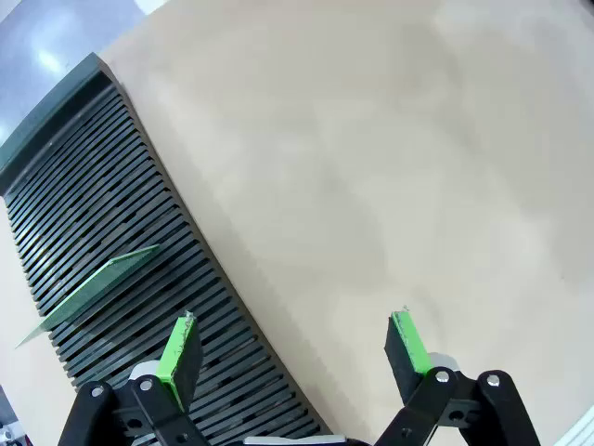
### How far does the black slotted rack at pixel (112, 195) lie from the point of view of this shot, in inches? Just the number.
9.8

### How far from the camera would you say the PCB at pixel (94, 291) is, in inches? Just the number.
9.0

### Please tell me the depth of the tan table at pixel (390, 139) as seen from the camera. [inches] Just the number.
10.0

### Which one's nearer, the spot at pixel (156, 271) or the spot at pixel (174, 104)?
spot at pixel (156, 271)

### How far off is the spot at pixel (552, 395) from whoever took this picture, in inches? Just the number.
8.3

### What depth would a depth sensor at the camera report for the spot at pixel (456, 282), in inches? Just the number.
9.3

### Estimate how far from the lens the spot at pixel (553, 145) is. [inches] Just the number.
9.4

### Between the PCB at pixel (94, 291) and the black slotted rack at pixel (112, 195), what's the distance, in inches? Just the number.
3.1

